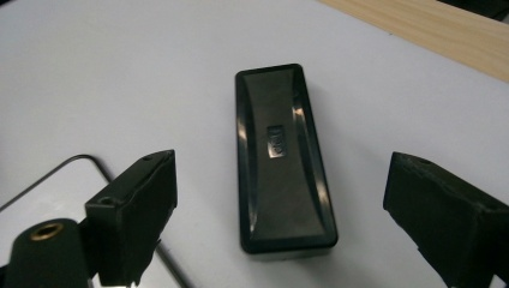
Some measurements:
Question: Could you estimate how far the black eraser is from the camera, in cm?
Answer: around 14.7 centimetres

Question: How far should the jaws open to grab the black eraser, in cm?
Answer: around 4.7 centimetres

